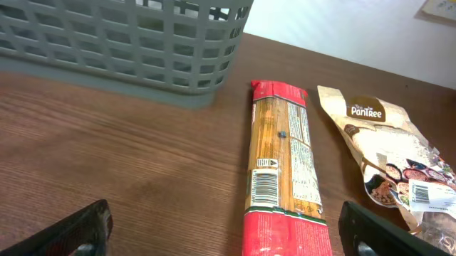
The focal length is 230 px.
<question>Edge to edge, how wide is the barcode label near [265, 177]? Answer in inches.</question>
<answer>1.0 inches.</answer>
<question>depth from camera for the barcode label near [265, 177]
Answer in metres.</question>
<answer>0.239 metres.</answer>
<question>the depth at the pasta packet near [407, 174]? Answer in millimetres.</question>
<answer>274 millimetres.</answer>
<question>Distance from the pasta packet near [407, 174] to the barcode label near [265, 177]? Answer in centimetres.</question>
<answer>18.1 centimetres.</answer>
